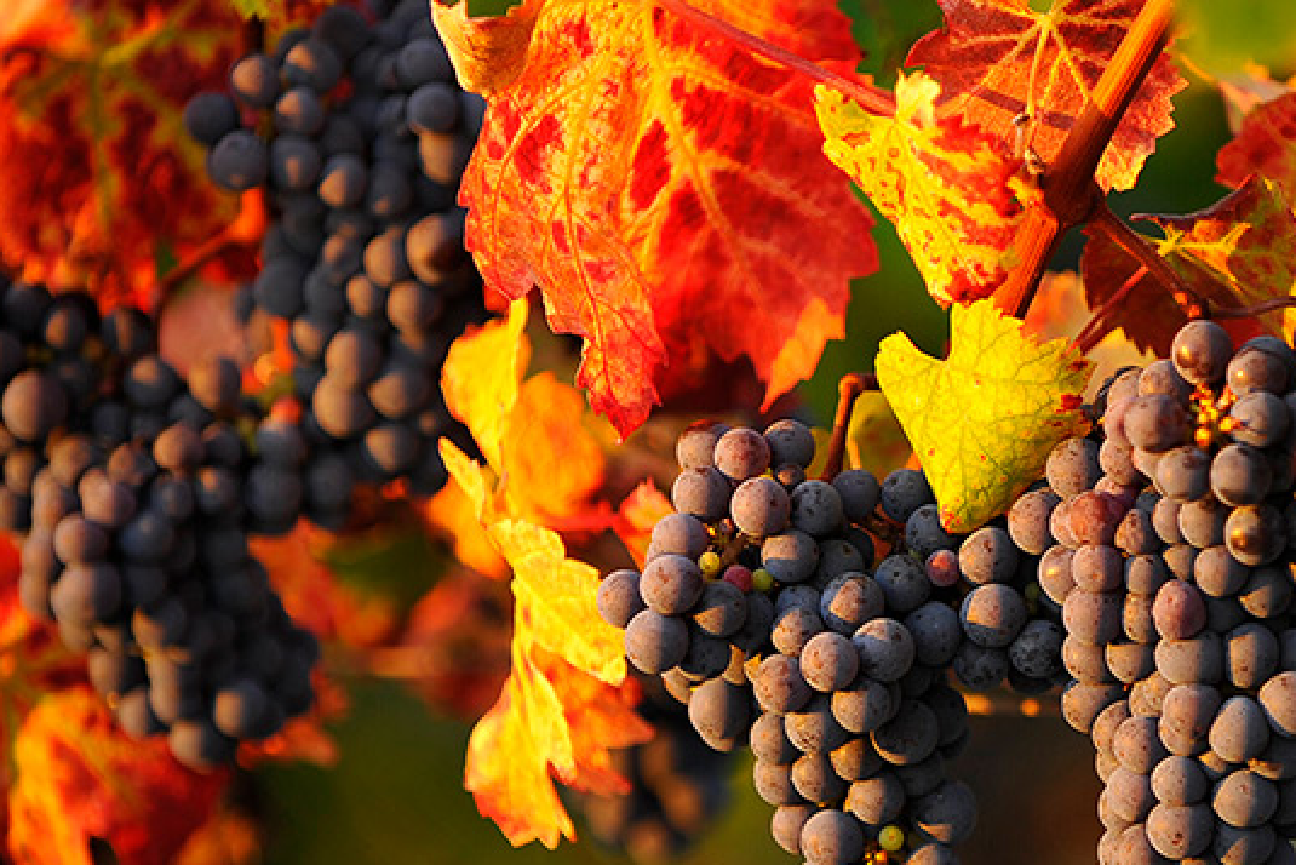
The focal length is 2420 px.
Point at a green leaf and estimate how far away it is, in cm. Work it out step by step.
Position in the image: (984, 408)
Edges: (955, 531), (1006, 318)
Span in pixels = √((1006 − 955)² + (531 − 318)²) = 219 px
Actual span ≈ 4.4 cm
Distance from the camera = focal length × actual span ÷ span in pixels = 2420 × 4.4 ÷ 219 = 48.6 cm
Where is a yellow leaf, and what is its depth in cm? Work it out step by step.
Position in the image: (931, 185)
Edges: (827, 86), (1006, 277)
Span in pixels = √((1006 − 827)² + (277 − 86)²) = 262 px
Actual span ≈ 5.3 cm
Distance from the camera = focal length × actual span ÷ span in pixels = 2420 × 5.3 ÷ 262 = 49.0 cm
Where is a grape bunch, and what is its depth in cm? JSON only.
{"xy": [1197, 633], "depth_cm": 46.8}
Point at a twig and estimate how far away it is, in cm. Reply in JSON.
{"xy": [1086, 149], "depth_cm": 48.2}
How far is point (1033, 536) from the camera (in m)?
0.487
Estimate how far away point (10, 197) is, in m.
0.639
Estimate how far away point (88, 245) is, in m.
0.637
